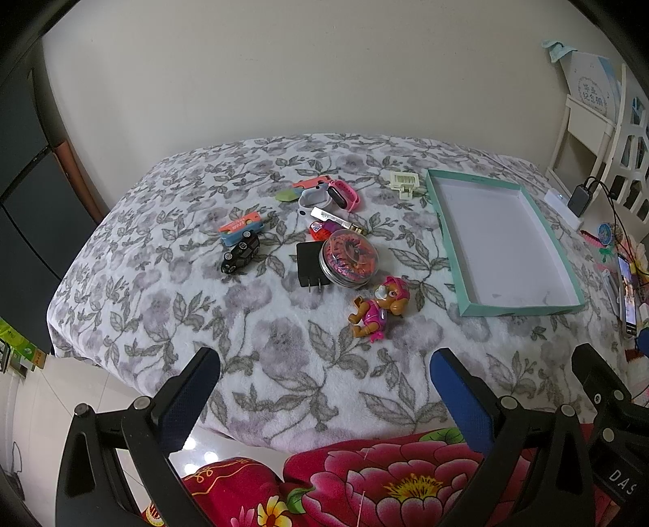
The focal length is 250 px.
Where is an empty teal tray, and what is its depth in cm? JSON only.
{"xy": [523, 310], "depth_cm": 23.7}
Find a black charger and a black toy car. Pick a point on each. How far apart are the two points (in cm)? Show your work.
Black charger: pixel (310, 264), depth ≈ 30.5 cm
Black toy car: pixel (240, 253), depth ≈ 32.9 cm
Gap in the image plane ≈ 10.0 cm
Depth gap = 32.9 - 30.5 = 2.4 cm
Straight-line distance = sqrt(gap in the image plane^2 + depth gap^2) = sqrt(10.0^2 + 2.4^2) = 10.3 cm
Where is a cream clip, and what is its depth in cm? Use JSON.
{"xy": [406, 183], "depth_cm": 41.1}
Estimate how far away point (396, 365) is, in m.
0.244
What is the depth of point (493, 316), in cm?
26.1
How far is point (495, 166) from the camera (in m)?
0.478
